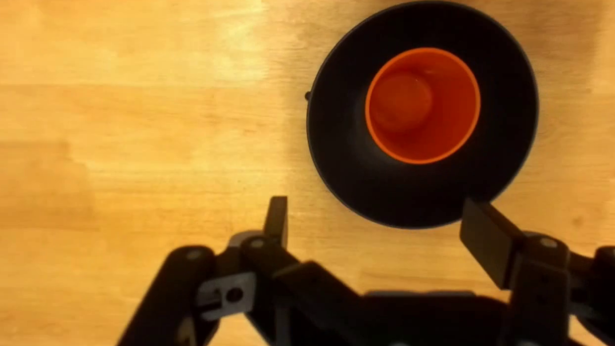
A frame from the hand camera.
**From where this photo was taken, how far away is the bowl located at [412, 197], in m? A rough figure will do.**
0.33 meters

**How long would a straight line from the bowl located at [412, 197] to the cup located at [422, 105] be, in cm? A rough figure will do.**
8 centimeters

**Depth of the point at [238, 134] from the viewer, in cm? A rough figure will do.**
36 centimeters

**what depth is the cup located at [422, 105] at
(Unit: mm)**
333 millimeters

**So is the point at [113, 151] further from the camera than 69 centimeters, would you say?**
no

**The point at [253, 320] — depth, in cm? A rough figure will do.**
12 centimeters

